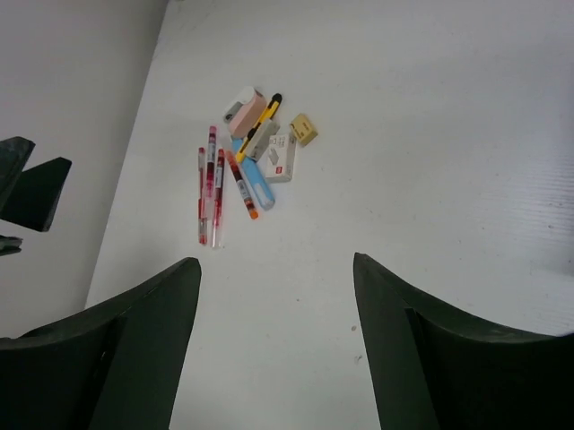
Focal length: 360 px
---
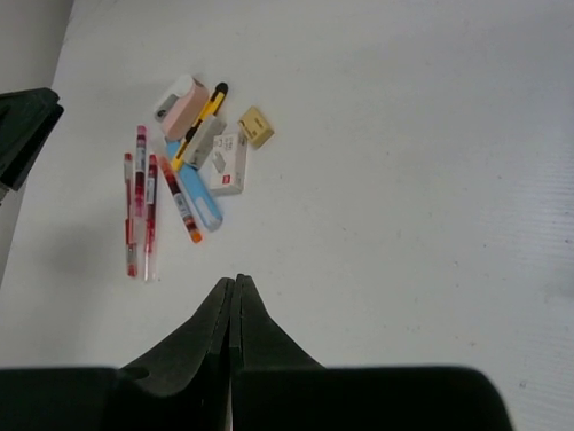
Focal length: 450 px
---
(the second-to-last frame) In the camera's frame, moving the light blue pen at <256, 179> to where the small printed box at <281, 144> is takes 0.033 m to the right, 0.041 m up and 0.021 m back.
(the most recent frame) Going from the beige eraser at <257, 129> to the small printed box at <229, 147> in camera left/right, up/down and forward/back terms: 0.026 m to the left, 0.014 m down and 0.012 m forward.
